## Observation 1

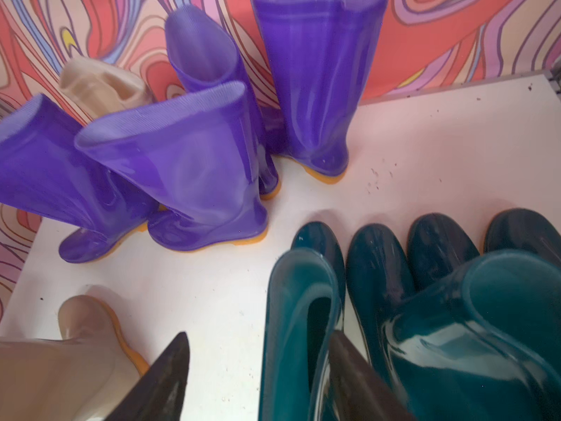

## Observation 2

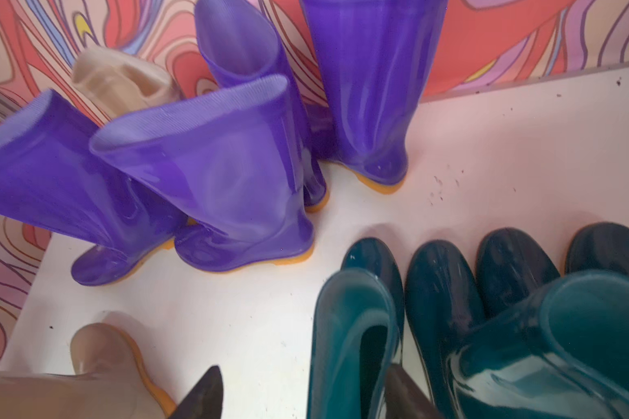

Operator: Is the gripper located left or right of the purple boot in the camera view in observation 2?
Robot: right
